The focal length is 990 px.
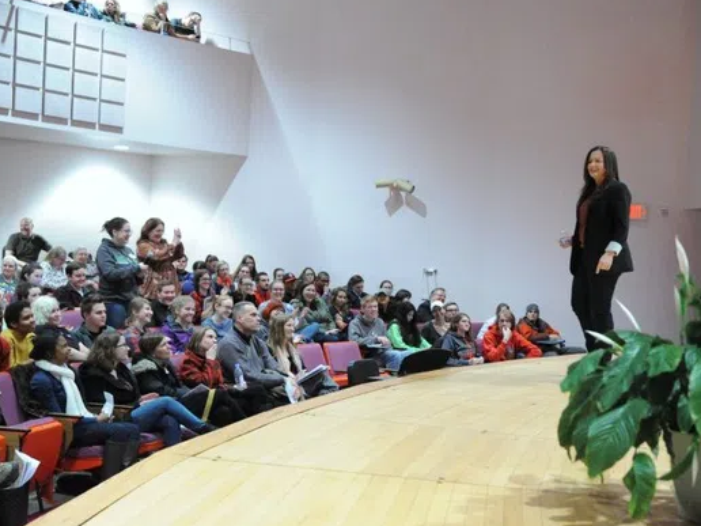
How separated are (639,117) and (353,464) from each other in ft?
28.7

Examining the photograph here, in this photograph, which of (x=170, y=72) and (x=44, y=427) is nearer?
(x=44, y=427)

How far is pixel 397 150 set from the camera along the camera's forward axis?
460 inches

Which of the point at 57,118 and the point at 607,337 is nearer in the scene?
the point at 607,337

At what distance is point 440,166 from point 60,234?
480 cm

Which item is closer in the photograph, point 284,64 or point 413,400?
point 413,400

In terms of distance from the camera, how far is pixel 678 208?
35.4 feet

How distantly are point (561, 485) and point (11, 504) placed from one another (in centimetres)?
215

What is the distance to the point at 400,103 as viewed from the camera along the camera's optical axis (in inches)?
459

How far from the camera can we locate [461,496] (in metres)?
2.77

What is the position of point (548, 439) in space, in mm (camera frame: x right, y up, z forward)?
(715, -639, 3565)

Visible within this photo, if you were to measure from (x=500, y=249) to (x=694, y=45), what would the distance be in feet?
9.85

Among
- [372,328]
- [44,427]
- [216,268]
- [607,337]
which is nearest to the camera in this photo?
[607,337]

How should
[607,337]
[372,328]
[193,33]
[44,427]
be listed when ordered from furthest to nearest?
[193,33]
[372,328]
[44,427]
[607,337]

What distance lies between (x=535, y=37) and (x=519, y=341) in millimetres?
3893

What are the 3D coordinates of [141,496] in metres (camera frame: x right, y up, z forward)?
(-0.56, -0.63, 2.63)

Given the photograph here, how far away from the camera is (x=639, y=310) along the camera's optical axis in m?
10.9

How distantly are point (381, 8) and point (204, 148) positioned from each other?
107 inches

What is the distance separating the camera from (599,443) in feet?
7.48

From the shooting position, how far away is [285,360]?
629 cm

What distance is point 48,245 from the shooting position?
38.1 feet

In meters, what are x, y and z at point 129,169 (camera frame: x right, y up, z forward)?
(-2.91, 1.23, 13.02)

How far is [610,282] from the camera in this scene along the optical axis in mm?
5008
